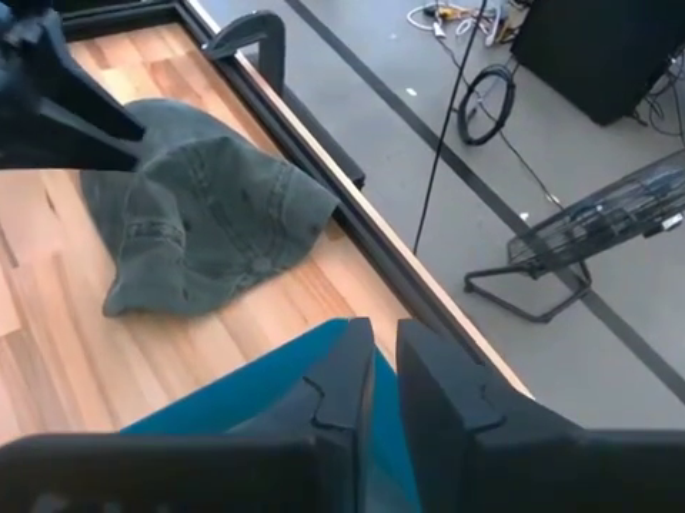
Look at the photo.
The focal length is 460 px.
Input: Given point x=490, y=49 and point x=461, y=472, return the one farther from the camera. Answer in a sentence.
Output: Point x=490, y=49 is further away.
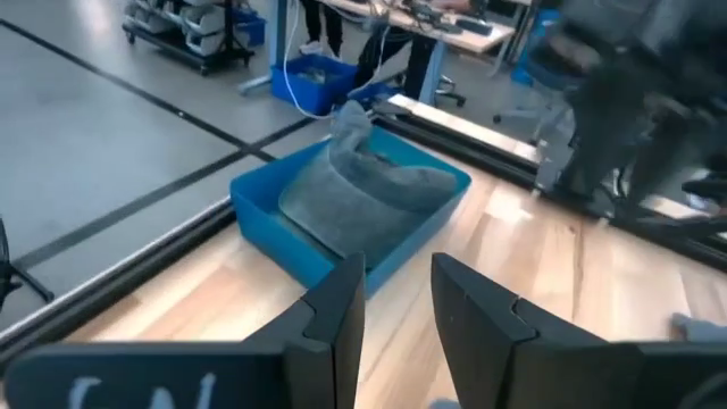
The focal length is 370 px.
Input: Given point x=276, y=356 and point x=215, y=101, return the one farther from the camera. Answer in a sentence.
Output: Point x=215, y=101 is further away.
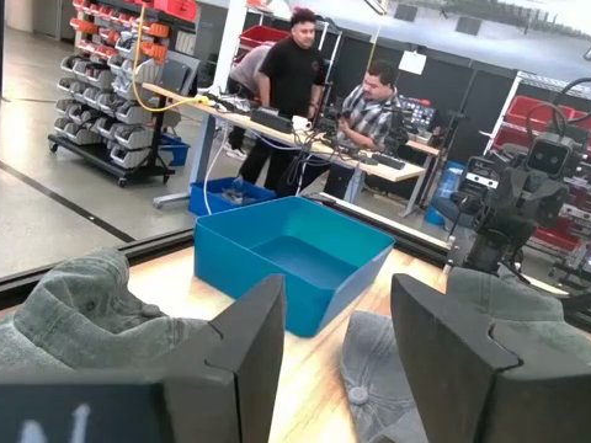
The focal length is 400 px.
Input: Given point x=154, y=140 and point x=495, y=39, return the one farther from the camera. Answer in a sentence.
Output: Point x=495, y=39 is further away.
